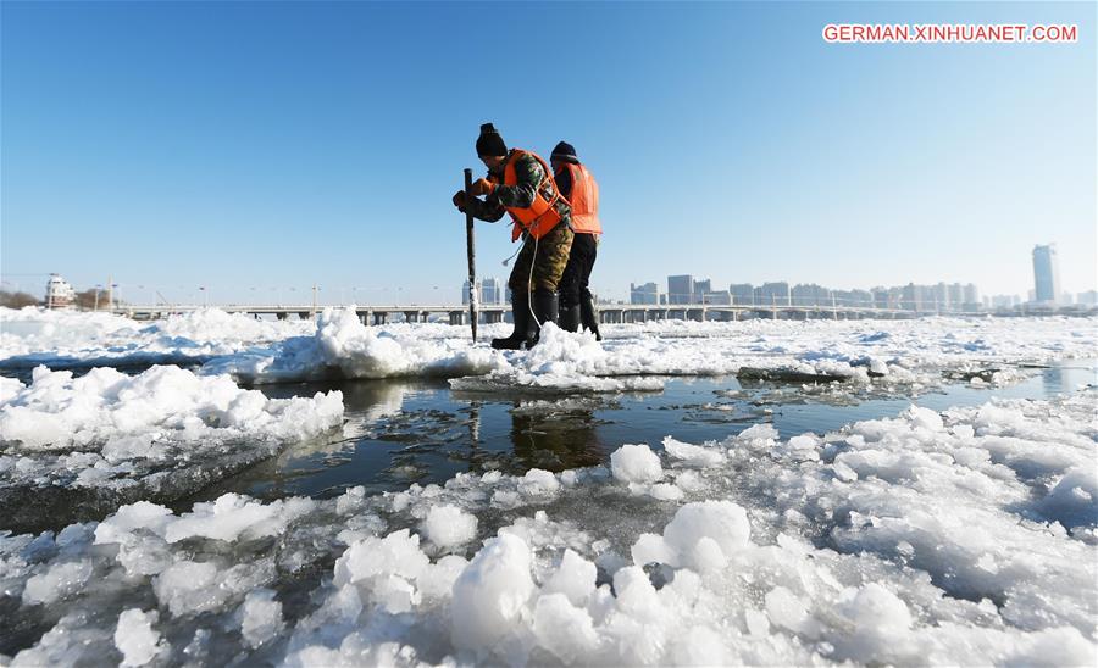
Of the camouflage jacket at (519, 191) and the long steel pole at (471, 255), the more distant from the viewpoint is the long steel pole.
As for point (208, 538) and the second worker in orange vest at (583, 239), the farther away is the second worker in orange vest at (583, 239).
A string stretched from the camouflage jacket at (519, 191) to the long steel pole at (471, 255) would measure 0.89 metres.
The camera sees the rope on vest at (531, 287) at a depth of 4.20 metres.
